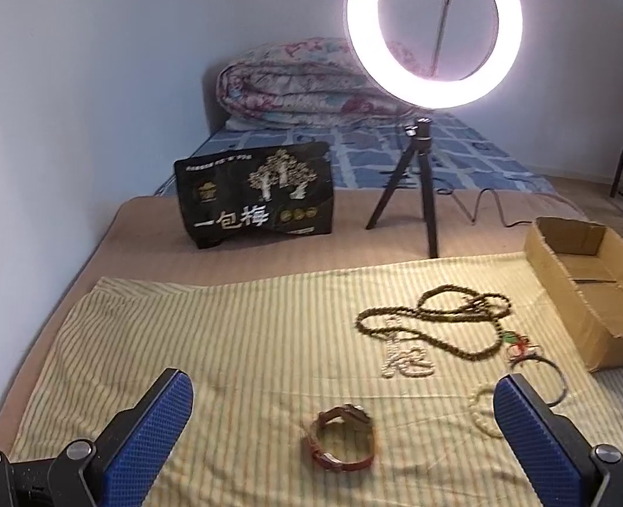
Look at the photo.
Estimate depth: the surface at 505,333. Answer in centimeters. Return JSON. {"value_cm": 37.0}
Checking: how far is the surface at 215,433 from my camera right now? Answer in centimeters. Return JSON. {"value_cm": 29.1}
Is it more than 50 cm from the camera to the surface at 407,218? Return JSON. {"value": true}
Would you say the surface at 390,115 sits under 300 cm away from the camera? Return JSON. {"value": true}
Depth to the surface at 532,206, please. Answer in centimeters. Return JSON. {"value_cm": 66.7}
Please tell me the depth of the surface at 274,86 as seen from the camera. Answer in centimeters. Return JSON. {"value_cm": 116.0}
